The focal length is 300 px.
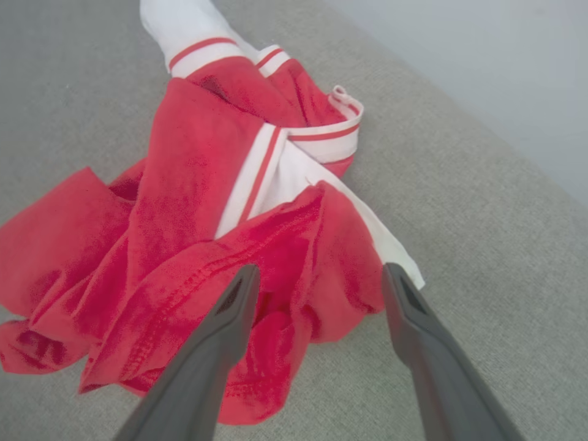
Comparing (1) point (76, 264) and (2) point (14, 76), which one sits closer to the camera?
(1) point (76, 264)

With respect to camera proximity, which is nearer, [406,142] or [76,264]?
[76,264]

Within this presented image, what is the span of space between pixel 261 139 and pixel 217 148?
2.7 cm

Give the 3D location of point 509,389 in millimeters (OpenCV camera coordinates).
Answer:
(142, 112, 187)

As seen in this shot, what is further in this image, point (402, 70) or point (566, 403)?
point (402, 70)

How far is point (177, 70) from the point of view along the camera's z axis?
187mm

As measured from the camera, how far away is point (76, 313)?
140 millimetres

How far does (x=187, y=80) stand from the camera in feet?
0.58

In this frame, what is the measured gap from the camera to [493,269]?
0.680ft

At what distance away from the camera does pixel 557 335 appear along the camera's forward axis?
0.644ft

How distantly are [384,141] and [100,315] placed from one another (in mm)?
214

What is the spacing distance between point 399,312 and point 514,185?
0.21 metres

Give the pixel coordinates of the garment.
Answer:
[198,184]

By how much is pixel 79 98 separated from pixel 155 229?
176mm

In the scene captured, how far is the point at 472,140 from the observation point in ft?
0.78

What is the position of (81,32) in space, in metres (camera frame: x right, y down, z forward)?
(-0.187, -0.166, 0.268)

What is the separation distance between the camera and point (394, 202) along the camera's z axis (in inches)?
8.66

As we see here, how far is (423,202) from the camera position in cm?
22.0
